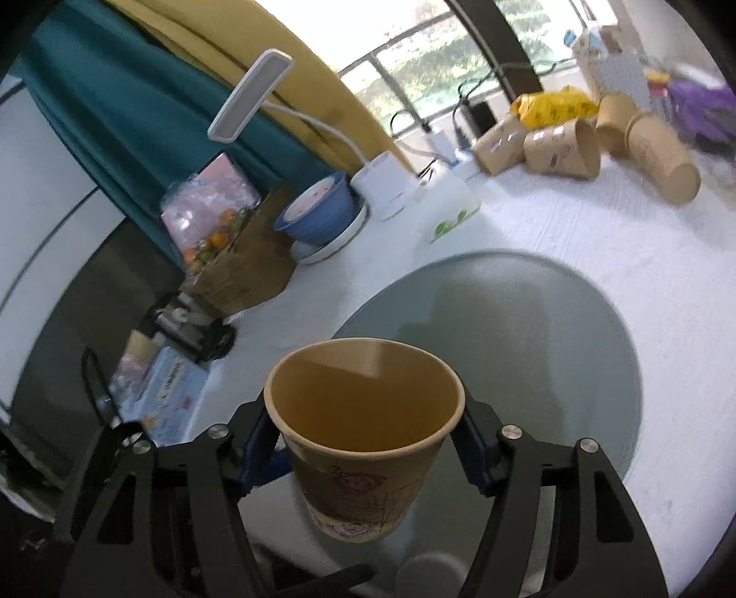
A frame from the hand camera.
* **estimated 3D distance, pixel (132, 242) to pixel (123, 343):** 24.4 cm
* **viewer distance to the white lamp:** 46.0 cm
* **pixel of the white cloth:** (575, 230)
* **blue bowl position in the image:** (318, 212)
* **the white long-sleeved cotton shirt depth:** Not in view
